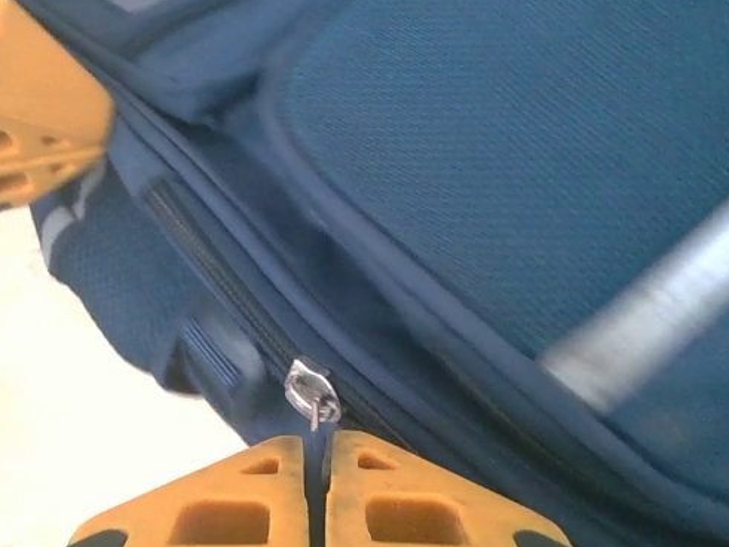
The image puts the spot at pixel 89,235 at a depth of 0.190m.
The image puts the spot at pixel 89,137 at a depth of 0.145m.
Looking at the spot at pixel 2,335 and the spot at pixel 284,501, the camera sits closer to the spot at pixel 284,501.
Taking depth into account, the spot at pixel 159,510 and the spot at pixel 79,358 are 0.252m apart.
